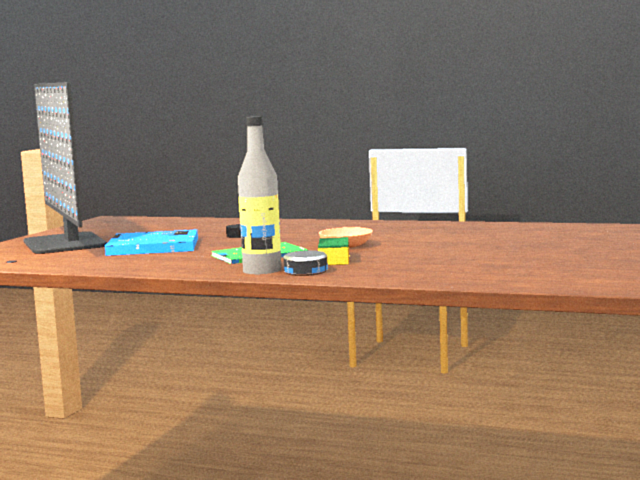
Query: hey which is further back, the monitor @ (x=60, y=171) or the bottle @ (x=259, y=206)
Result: the monitor
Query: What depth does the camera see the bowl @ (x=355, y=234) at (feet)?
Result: 7.3 feet
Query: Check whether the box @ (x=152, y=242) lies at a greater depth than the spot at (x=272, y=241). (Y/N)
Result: Y
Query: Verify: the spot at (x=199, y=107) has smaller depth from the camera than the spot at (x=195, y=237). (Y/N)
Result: N
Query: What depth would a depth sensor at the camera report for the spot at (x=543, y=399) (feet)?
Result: 11.5 feet
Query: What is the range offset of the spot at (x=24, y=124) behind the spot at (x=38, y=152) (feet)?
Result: 7.4 feet
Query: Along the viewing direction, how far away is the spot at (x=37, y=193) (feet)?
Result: 11.1 feet
